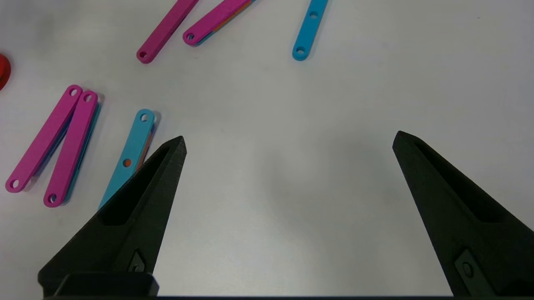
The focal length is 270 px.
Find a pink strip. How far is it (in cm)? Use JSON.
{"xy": [84, 111], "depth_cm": 29.3}
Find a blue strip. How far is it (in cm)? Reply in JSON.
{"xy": [301, 47], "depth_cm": 29.8}
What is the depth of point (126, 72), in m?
0.317
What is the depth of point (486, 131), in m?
0.265
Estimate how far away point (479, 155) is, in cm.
25.9
